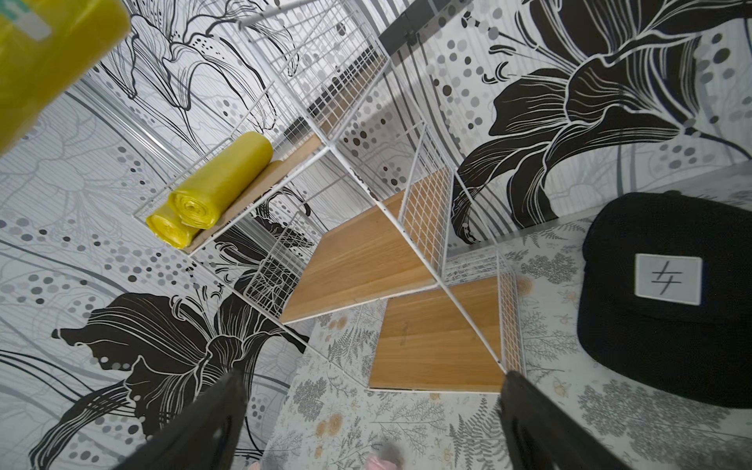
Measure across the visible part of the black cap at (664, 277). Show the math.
True span ≈ 20.9 cm
Edges: (664, 193), (664, 390)
Apparent span = 390 - 193 = 197 px
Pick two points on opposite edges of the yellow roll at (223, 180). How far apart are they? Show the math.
True span ≈ 13.2 cm
Edges: (181, 219), (268, 141)
Apparent span = sqrt((268 - 181)^2 + (219 - 141)^2) = 117 px
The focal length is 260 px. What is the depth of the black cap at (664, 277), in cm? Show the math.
Distance from the camera = focal length * true span / apparent span = 260 * 20.9 / 197 = 27.6 cm
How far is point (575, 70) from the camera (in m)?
0.38
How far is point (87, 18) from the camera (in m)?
0.13
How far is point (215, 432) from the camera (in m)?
0.08
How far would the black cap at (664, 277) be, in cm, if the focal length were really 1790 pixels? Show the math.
Distance from the camera = focal length * true span / apparent span = 1790 * 20.9 / 197 = 189.9 cm
